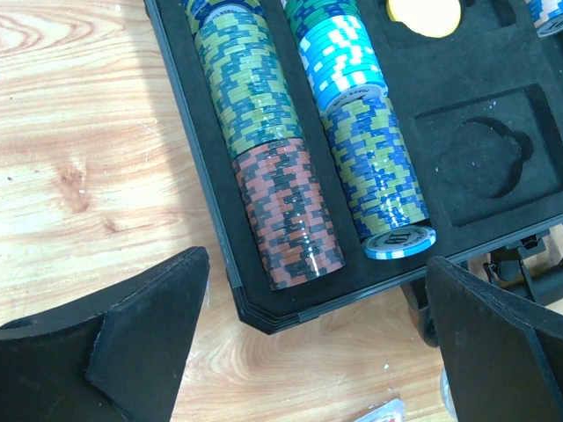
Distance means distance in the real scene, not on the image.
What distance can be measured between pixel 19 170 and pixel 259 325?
16.5cm

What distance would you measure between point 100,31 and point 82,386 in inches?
9.34

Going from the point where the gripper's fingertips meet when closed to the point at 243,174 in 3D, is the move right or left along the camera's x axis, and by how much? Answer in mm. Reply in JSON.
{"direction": "left", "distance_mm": 32}

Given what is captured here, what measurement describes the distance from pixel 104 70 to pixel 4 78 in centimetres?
5.4

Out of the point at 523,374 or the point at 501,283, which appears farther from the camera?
the point at 501,283

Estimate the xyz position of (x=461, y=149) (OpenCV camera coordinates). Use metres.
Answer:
(0.113, -0.038, 0.228)

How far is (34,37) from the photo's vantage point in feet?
0.79

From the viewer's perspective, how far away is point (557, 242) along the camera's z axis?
262 mm

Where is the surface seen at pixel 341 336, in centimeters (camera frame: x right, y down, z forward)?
(3.8, 7.9, 23.5)

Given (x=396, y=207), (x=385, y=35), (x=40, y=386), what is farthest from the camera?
(x=385, y=35)

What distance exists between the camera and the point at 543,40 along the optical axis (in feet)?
0.81

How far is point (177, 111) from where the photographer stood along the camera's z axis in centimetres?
24.5

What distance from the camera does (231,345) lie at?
0.747 ft

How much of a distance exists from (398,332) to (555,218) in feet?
0.39

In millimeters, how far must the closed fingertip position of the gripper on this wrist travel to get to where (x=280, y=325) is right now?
52

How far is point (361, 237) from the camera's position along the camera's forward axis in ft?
0.63

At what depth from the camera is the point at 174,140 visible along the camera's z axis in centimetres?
24.2

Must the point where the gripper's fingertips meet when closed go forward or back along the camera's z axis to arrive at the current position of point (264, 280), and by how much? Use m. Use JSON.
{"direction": "forward", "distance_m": 0.037}

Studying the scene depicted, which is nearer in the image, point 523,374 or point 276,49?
point 523,374

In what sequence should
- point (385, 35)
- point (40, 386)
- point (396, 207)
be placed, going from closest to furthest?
point (40, 386) → point (396, 207) → point (385, 35)

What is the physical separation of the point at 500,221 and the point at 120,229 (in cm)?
21.9

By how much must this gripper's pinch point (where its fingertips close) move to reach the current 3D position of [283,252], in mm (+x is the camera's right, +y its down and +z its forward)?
(-13, -1, 28)

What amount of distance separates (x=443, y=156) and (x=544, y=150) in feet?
0.23

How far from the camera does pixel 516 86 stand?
217mm

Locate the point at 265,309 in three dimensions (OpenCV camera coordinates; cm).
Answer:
(-0.7, 4.8, 18.5)

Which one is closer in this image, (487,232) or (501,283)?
(487,232)

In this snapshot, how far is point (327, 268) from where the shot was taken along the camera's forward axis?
0.18 metres
